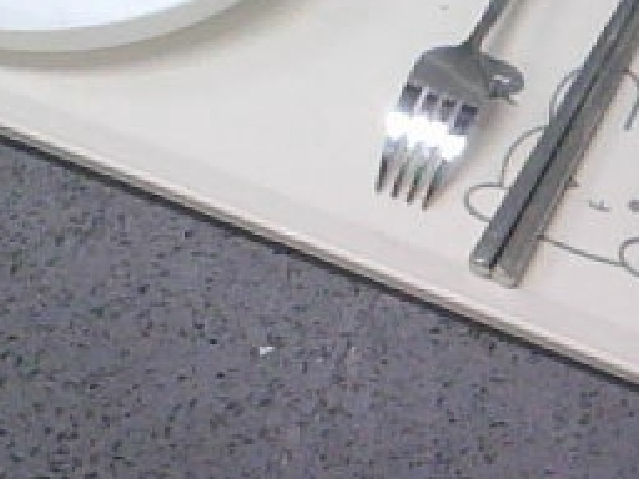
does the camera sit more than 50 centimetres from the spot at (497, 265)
No
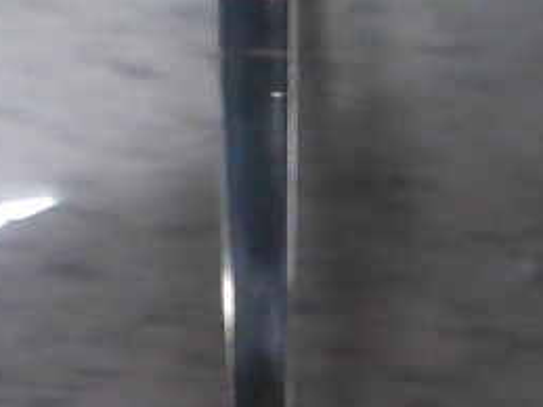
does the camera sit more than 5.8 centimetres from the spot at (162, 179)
Yes
